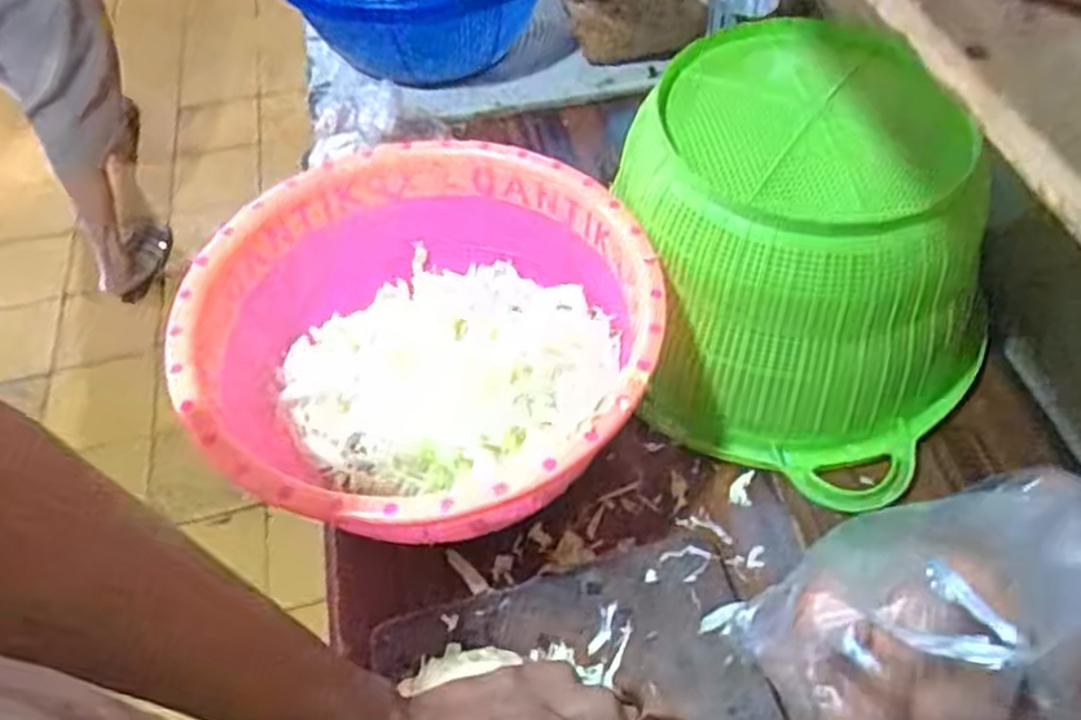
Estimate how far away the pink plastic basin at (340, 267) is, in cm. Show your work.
Opposite edges: (163, 336), (666, 336)
Real size ≈ 36.9 cm
Apparent size = 666 - 163 = 503 px
Focal length ≈ 830 px
Depth = focal length * real size / apparent size = 830 * 36.9 / 503 = 60.9 cm
